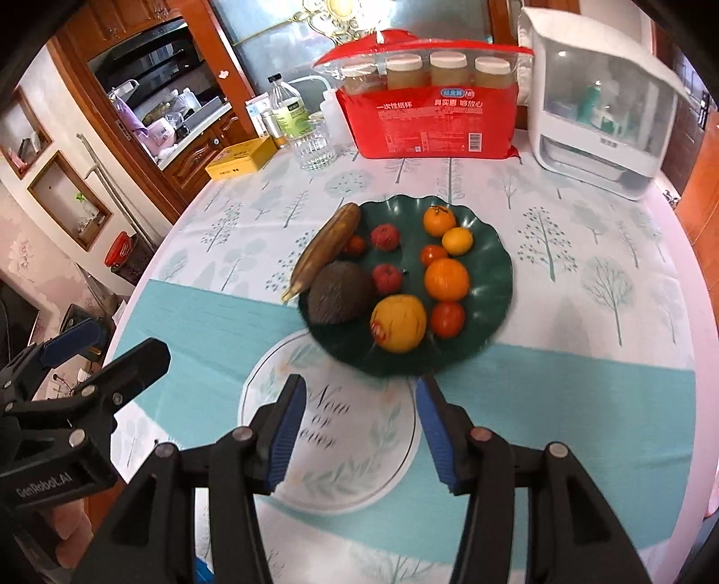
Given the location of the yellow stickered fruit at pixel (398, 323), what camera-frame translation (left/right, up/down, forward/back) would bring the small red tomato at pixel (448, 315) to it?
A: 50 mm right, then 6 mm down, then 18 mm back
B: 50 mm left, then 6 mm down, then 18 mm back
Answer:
B
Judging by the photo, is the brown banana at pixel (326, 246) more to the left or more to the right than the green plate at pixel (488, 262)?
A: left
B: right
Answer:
A
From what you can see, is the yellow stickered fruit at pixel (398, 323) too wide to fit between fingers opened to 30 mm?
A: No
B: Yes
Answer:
B
